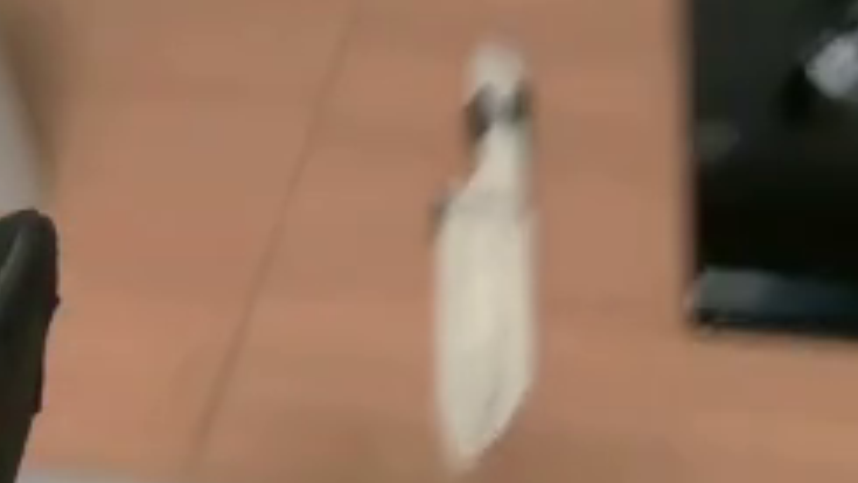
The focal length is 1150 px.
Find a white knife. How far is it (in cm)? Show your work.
Location: (488, 267)
Endpoints: (439, 259), (534, 259)
Span in pixels = 534 - 439 = 95 px
Real span ≈ 4.2 cm
Distance from the camera = focal length · real span / span in pixels = 1150 · 4.2 / 95 = 50.8 cm
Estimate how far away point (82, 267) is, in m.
0.531
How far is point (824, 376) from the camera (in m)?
0.479
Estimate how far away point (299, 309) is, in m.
0.510
